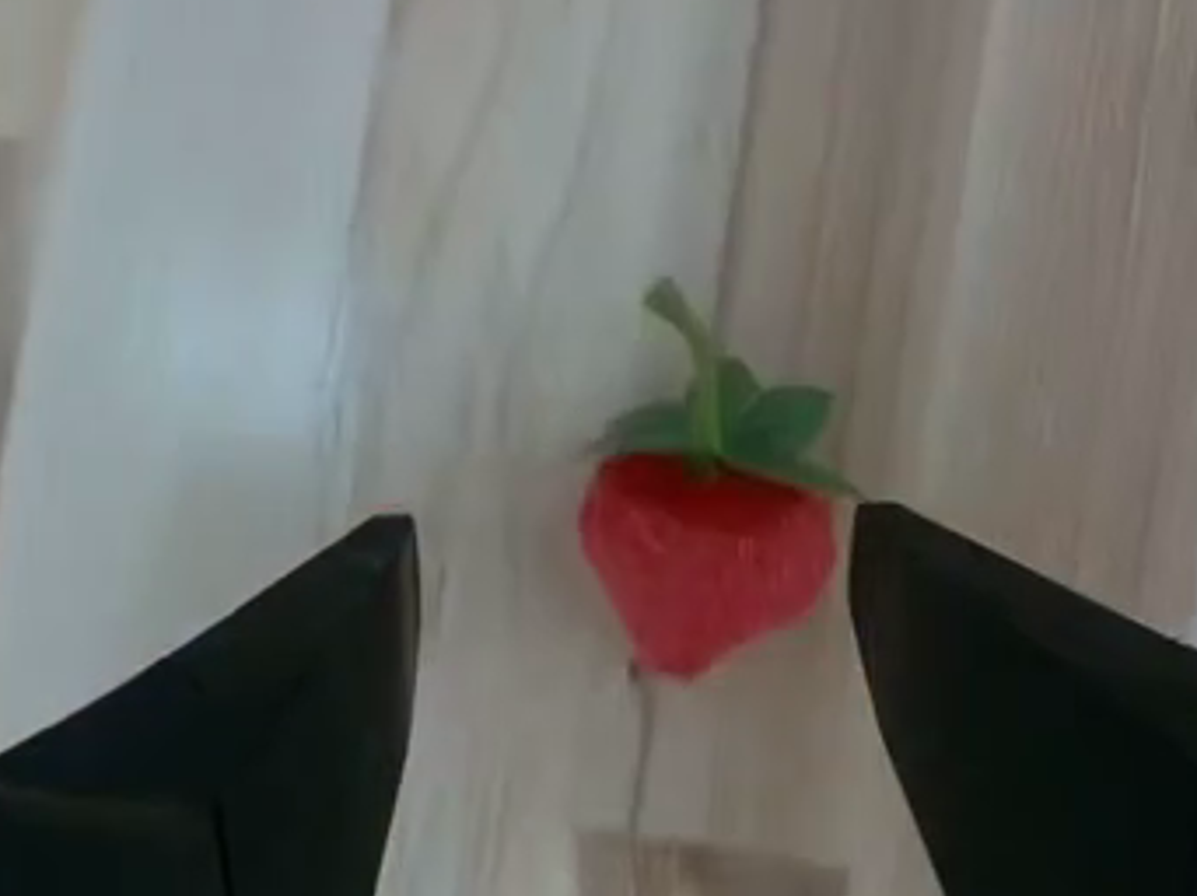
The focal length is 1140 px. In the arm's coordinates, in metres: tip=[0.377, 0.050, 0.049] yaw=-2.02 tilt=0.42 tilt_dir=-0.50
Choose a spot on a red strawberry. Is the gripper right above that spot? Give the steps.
Red strawberry: pixel (705, 523)
Going straight down, the gripper lands at: (601, 531)
Error right in the image ≈ 0.013 m
Error up in the image ≈ 0.002 m
Image right, in the arm's axes = (cos(yaw), sin(yaw)) = (cos(-2.02), sin(-2.02)) = (-0.434, -0.901)
Image up, in the arm's axes = (-sin(yaw), cos(yaw)) = (0.901, -0.434)
Move = error right * image right + error up * image up = 0.013 * (-0.434, -0.901) + 0.002 * (0.901, -0.434) = (-0.004, -0.013) m
Goal = tip + move = (0.377, 0.050) + (-0.004, -0.013) = (0.373, 0.037) m
Length of the move = sqrt((-0.004)^2 + (-0.013)^2) = 0.014 m
Lined up (within 0.02 m)? 0.014 < 0.02, so yes
